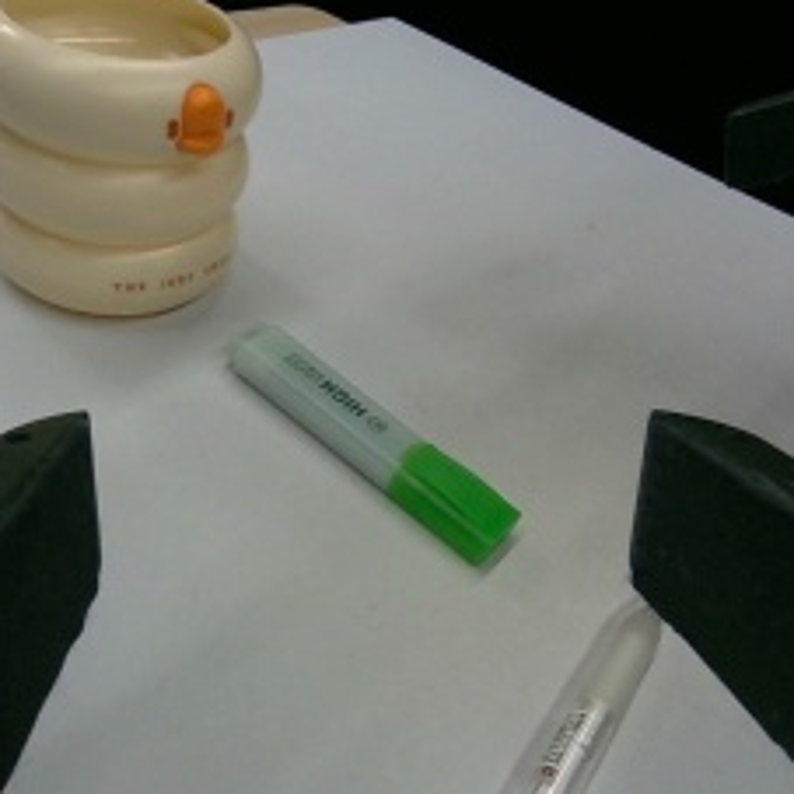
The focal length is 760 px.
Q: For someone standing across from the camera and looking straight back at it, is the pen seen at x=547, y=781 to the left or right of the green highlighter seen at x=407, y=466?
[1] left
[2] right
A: [1]
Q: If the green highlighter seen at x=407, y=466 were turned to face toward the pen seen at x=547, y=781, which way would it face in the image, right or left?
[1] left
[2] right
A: [2]
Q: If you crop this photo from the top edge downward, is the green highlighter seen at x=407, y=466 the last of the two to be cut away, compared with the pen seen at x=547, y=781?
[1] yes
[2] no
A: [2]
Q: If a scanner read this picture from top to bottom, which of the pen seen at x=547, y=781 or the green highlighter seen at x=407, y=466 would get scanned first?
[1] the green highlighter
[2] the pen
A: [1]
